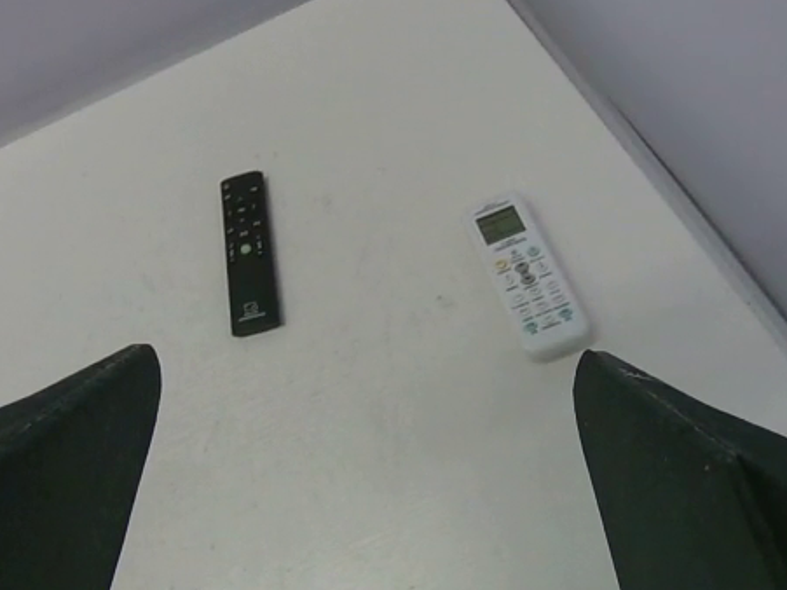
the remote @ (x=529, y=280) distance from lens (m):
0.48
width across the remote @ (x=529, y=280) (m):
0.05
